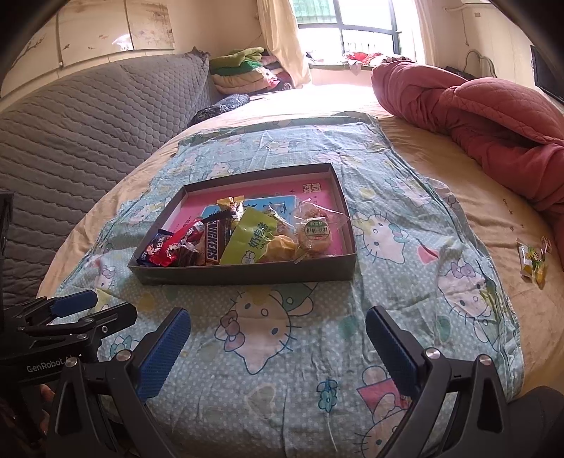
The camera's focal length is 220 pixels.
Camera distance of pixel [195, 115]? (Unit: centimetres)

111.7 centimetres

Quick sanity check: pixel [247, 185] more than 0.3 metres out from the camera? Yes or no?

yes

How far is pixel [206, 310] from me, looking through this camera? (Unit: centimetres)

22.8 centimetres

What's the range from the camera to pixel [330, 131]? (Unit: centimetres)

56.3 centimetres

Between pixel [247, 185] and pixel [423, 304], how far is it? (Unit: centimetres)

35.0 centimetres

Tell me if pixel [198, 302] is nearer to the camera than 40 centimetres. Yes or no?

yes

